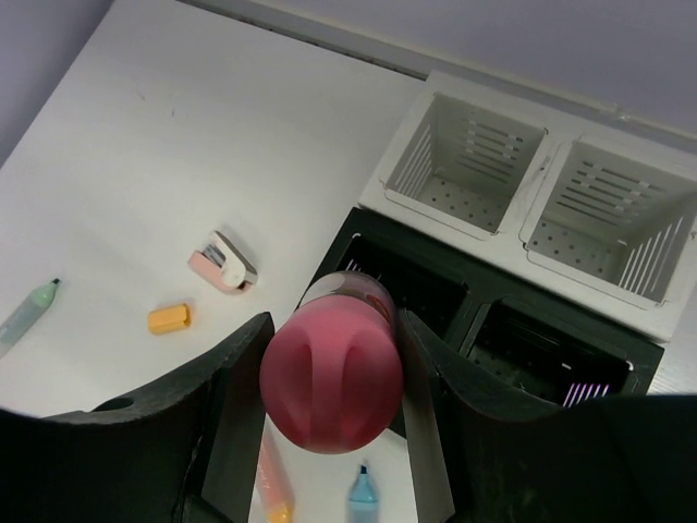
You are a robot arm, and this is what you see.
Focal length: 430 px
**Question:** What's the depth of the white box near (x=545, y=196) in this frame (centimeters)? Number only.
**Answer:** 24.8

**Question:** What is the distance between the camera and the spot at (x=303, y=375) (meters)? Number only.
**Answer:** 0.115

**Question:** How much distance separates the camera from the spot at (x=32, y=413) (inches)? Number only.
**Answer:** 16.9

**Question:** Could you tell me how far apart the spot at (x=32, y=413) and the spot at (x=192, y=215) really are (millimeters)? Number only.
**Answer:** 255

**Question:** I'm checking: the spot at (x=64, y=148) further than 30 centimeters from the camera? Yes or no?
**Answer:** Yes

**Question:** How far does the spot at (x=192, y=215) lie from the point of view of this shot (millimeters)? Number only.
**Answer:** 450

